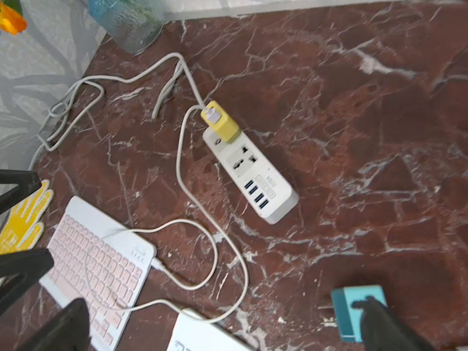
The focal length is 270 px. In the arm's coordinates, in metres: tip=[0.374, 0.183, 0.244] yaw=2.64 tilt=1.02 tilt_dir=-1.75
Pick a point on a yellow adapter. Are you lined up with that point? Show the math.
Yellow adapter: at (214, 115)
Going straight down, the gripper lands at: (327, 308)
Offset right in the picture ≈ -0.088 m
Offset up in the picture ≈ 0.194 m
Picture right, in the arm's axes = (cos(yaw), sin(yaw)) = (cos(2.64), sin(2.64)) = (-0.877, 0.481)
Picture up, in the arm's axes = (-sin(yaw), cos(yaw)) = (-0.481, -0.877)
Move = offset right × picture right + offset up × picture up = -0.088 × (-0.877, 0.481) + 0.194 × (-0.481, -0.877) = (-0.016, -0.212) m
Target = tip + move = (0.374, 0.183) + (-0.016, -0.212) = (0.358, -0.029) m
Length of the move = √((-0.016)² + (-0.212)²) = 0.213 m
Lined up (within 0.02 m)? 0.213 ≥ 0.02, so no
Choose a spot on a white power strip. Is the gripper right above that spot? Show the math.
White power strip: at (270, 194)
Going straight down, the gripper lands at: (327, 308)
Offset right in the picture ≈ -0.042 m
Offset up in the picture ≈ 0.112 m
Picture right, in the arm's axes = (cos(yaw), sin(yaw)) = (cos(2.64), sin(2.64)) = (-0.877, 0.481)
Picture up, in the arm's axes = (-sin(yaw), cos(yaw)) = (-0.481, -0.877)
Move = offset right × picture right + offset up × picture up = -0.042 × (-0.877, 0.481) + 0.112 × (-0.481, -0.877) = (-0.017, -0.118) m
Target = tip + move = (0.374, 0.183) + (-0.017, -0.118) = (0.357, 0.065) m
Length of the move = √((-0.017)² + (-0.118)²) = 0.119 m
Lined up (within 0.02 m)? 0.119 ≥ 0.02, so no
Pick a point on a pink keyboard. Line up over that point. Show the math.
Pink keyboard: at (120, 256)
Going straight down, the gripper lands at: (327, 308)
Offset right in the picture ≈ -0.297 m
Offset up in the picture ≈ 0.063 m
Picture right, in the arm's axes = (cos(yaw), sin(yaw)) = (cos(2.64), sin(2.64)) = (-0.877, 0.481)
Picture up, in the arm's axes = (-sin(yaw), cos(yaw)) = (-0.481, -0.877)
Move = offset right × picture right + offset up × picture up = -0.297 × (-0.877, 0.481) + 0.063 × (-0.481, -0.877) = (0.230, -0.198) m
Target = tip + move = (0.374, 0.183) + (0.230, -0.198) = (0.604, -0.015) m
Length of the move = √(0.230² + (-0.198)²) = 0.303 m
Lined up before moving (within 0.02 m)? 0.303 ≥ 0.02, so no
